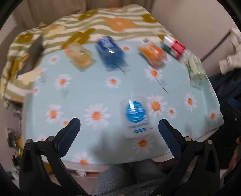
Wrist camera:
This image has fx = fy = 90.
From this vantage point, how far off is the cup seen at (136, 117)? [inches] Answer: Around 6.4 inches.
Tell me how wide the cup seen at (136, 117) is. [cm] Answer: Something like 4.7 centimetres.
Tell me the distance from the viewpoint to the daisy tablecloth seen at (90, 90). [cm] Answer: About 24.4 centimetres from the camera.
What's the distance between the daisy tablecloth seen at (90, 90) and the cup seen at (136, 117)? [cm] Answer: That's roughly 14.5 centimetres.
